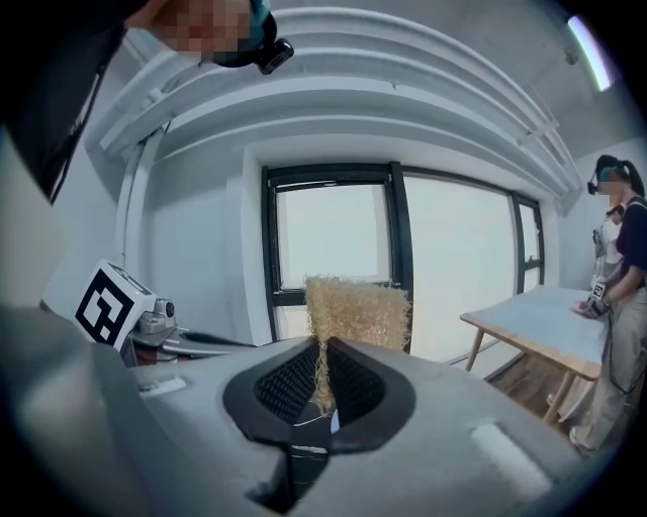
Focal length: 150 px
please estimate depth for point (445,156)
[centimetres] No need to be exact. 78
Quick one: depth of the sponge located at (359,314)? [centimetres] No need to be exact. 10
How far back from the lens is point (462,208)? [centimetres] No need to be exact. 105
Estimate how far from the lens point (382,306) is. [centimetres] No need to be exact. 10
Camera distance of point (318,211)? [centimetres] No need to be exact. 104
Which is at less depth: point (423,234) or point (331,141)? point (331,141)
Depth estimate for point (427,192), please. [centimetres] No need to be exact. 105
